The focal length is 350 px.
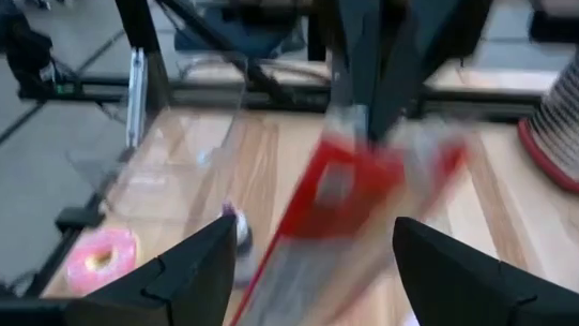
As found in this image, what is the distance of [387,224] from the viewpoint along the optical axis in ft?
0.484

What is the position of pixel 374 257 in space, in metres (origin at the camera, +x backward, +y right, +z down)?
(-0.157, 0.038, 0.043)

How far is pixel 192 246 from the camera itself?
0.080 metres

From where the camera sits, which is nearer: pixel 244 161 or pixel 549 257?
pixel 549 257

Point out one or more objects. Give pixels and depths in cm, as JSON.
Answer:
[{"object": "packet", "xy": [343, 206], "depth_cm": 13.2}]

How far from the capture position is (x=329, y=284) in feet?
0.493

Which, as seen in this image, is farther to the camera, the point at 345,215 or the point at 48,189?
the point at 48,189

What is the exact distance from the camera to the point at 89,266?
36.0 centimetres

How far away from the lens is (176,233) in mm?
423

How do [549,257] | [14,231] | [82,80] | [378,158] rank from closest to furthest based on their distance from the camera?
1. [378,158]
2. [549,257]
3. [82,80]
4. [14,231]

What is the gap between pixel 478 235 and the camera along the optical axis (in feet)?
1.357

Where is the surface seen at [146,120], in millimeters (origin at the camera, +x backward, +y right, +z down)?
(-567, -237, -69)

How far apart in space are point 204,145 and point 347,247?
17.21 inches

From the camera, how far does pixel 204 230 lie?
3.62 inches

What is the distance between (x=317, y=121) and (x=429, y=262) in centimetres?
51.1

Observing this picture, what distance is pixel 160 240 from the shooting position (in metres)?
0.416

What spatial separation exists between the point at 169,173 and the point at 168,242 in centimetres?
10.1

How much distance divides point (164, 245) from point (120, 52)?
2.965 metres
